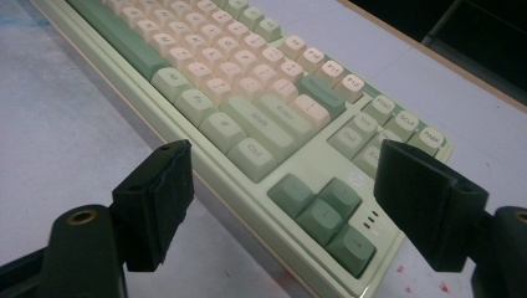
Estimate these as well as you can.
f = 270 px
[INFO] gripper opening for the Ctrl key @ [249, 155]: 2cm
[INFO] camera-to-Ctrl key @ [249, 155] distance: 14cm
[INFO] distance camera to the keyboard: 18cm
